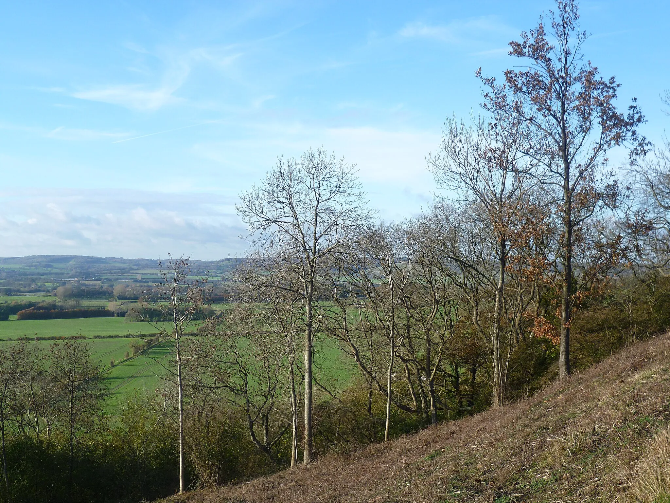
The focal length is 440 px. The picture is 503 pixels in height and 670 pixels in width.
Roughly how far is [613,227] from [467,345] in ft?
41.6

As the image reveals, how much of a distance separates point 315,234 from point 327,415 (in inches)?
507

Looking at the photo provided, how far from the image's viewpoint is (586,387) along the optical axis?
33.6 feet

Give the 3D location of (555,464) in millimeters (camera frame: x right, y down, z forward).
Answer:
(3074, 2969, 6109)

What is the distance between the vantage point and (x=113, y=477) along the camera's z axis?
73.2 ft

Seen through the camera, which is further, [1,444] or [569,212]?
[1,444]

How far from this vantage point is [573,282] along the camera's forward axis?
1703cm

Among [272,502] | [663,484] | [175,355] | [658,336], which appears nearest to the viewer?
[663,484]

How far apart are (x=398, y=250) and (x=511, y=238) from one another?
7411mm

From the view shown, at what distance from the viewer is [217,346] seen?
82.9ft

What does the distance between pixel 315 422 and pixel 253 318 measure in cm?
929

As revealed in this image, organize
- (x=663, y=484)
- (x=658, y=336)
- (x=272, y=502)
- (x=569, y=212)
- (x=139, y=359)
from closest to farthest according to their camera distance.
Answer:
(x=663, y=484) → (x=272, y=502) → (x=569, y=212) → (x=658, y=336) → (x=139, y=359)

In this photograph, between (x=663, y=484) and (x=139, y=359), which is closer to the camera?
(x=663, y=484)

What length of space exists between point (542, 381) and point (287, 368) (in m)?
12.6

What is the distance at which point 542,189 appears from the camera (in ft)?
51.6

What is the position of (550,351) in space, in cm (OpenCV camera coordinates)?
(995, 462, 2028)

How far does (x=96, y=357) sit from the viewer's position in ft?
118

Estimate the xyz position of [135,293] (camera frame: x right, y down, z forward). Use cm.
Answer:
(-1442, 305, 3177)

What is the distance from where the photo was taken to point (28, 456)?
19.7 meters

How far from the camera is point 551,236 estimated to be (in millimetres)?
18828

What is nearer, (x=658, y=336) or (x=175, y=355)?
(x=658, y=336)

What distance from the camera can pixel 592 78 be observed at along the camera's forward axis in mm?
13242

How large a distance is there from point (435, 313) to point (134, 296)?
1095 inches
